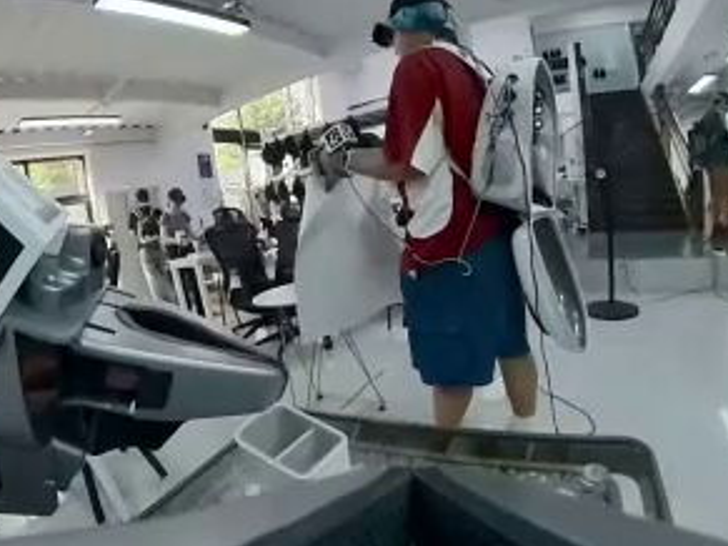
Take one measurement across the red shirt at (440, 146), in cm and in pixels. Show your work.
Actual span ≈ 54.2 cm
Endpoints: (425, 48), (458, 254)
Span in the image = √((458 - 425)² + (254 - 48)²) = 209 px
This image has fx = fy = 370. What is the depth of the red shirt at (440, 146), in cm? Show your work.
Distance = focal length · actual span / span in the image = 370 · 54.2 / 209 = 96.0 cm
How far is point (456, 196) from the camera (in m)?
0.95
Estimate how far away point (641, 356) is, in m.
1.94
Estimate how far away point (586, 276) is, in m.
3.24
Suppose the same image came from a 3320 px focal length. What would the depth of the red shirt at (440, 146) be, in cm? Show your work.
Distance = focal length · actual span / span in the image = 3320 · 54.2 / 209 = 861.0 cm
